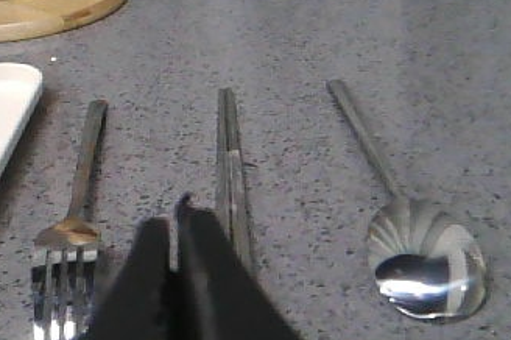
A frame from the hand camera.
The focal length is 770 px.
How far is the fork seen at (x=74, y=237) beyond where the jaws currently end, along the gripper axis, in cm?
Looks like 13.7 cm.
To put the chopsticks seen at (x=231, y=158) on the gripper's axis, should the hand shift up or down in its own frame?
It's down in the gripper's frame.
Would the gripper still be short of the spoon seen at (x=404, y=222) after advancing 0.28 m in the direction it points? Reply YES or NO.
NO
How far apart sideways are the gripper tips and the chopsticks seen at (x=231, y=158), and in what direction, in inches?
Should be 1.0 in right.
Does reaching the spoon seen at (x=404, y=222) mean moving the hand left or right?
Right, that's it.
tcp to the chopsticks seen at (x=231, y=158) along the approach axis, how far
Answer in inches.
That'd be 8.3 in.
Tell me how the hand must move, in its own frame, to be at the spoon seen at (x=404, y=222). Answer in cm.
The gripper should go 8.5 cm right, 8.6 cm down and 15.1 cm forward.
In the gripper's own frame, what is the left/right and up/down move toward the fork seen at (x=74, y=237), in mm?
The alignment correction needed for the fork seen at (x=74, y=237) in the gripper's own frame is 37 mm left and 85 mm down.
